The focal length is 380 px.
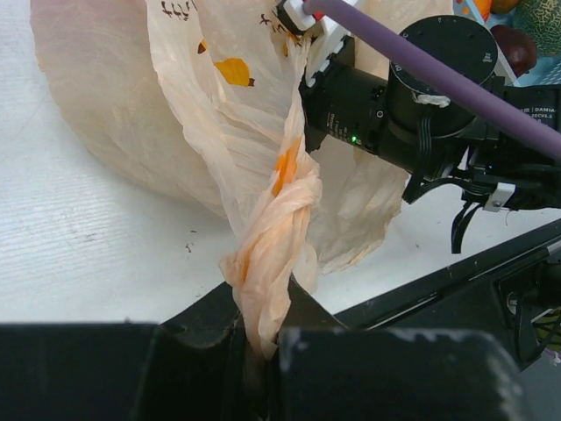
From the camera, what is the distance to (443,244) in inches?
19.24

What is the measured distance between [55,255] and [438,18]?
12.54 inches

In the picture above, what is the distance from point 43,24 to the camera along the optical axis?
0.975 ft

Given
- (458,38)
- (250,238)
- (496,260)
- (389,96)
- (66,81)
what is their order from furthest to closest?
(496,260), (66,81), (389,96), (458,38), (250,238)

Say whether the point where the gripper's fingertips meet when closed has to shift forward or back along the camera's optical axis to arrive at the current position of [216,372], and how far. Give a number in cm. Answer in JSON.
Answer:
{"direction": "back", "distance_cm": 10.0}

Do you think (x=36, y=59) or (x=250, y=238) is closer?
(x=250, y=238)

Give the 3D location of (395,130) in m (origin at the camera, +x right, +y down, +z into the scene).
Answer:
(0.078, -0.054, 0.257)

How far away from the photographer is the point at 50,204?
308mm

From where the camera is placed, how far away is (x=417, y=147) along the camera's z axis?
0.254m

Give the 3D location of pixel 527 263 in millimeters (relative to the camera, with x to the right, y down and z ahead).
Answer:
(358, 77, 543)

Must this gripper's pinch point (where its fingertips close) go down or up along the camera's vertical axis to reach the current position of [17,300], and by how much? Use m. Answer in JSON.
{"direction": "down", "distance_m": 0.050}

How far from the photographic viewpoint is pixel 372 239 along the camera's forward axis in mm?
328

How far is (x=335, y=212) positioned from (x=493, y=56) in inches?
6.69

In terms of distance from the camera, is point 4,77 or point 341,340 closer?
point 341,340

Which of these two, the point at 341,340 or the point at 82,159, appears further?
the point at 82,159

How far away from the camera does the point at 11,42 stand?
1.036 ft

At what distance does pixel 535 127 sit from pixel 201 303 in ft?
0.563

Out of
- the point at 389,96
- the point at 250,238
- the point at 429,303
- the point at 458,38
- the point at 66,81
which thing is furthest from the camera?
the point at 429,303

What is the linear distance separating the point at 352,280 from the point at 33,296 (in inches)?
11.91

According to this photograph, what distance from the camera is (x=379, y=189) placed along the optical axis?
1.068ft

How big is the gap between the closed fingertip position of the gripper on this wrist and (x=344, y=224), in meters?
0.188

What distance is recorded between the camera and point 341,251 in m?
0.324

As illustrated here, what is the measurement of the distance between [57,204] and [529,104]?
34.9 centimetres

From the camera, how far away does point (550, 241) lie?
1.930 feet

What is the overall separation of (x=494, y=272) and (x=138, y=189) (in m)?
0.474

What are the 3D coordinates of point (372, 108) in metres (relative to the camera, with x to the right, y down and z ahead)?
(0.067, -0.074, 0.277)

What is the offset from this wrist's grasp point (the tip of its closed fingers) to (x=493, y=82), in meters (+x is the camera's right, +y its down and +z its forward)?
(0.123, -0.090, 0.059)
